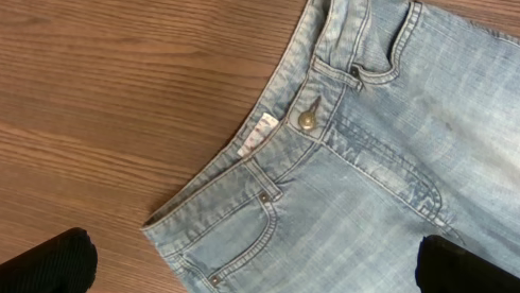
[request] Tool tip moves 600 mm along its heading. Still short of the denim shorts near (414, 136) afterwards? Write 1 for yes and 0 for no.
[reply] 0
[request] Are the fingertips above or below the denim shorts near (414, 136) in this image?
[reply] In the image, the fingertips are below the denim shorts near (414, 136).
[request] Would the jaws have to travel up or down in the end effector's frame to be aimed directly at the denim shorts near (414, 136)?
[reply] It's down.
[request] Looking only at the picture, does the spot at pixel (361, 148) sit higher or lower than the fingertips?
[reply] The spot at pixel (361, 148) is higher in the picture.
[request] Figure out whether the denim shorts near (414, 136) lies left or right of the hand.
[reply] Easy: right.
